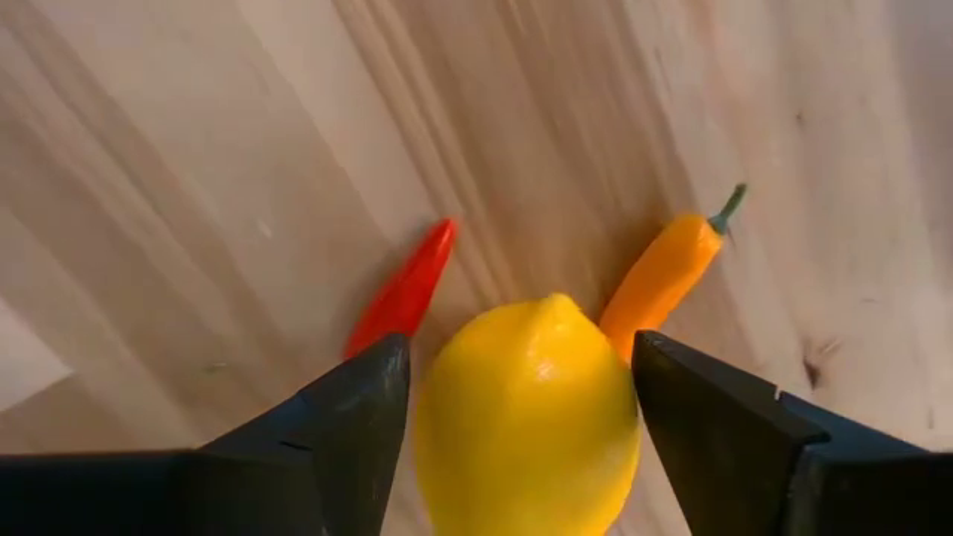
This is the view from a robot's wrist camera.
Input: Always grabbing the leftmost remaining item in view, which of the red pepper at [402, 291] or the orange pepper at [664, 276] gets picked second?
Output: the orange pepper
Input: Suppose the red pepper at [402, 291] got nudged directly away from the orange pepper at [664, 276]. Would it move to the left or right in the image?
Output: left
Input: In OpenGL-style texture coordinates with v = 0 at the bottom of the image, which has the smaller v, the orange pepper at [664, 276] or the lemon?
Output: the lemon
